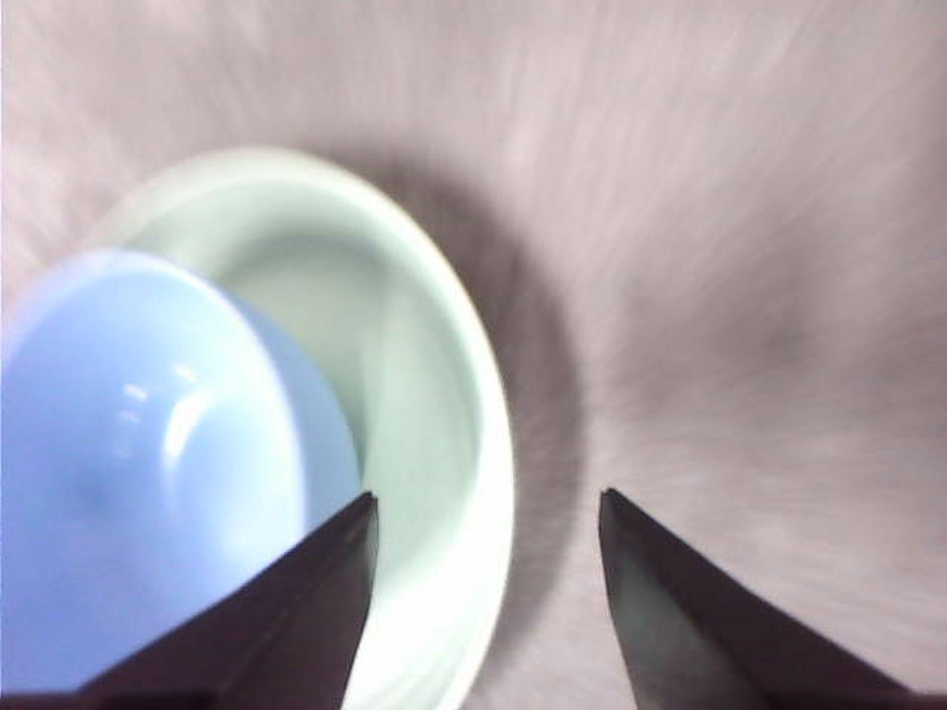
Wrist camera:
1. The plate seen at 400,369 left of the gripper?
yep
2. With respect to the gripper, is the bowl seen at 133,474 located on the left or on the right?
left
3. depth of the bowl seen at 133,474
I need it in inches.
9.2
4. How far forward, along the gripper's axis, is the plate seen at 400,369 from the tips of the jaws? I need it in inches.
3.4
